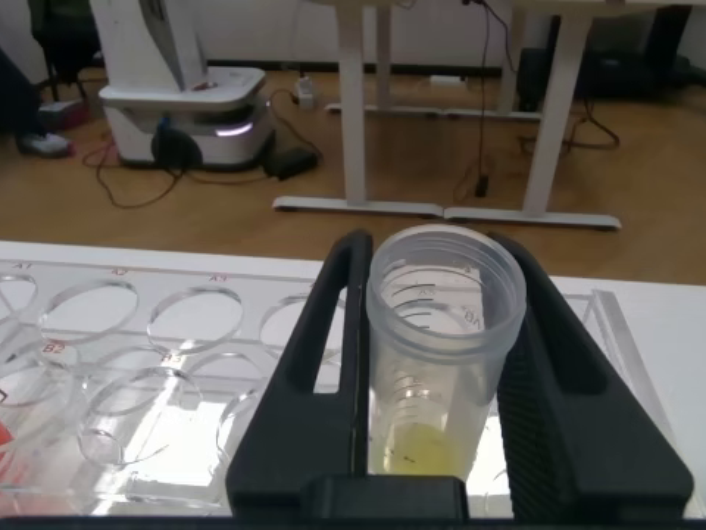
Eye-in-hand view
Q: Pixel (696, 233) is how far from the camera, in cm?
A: about 151.8 cm
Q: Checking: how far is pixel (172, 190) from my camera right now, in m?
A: about 1.853 m
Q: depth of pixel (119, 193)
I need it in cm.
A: about 184.5 cm
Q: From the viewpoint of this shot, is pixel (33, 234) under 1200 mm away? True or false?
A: false
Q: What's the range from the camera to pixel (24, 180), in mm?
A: about 1956 mm
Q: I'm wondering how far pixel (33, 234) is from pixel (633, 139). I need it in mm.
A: about 2438 mm
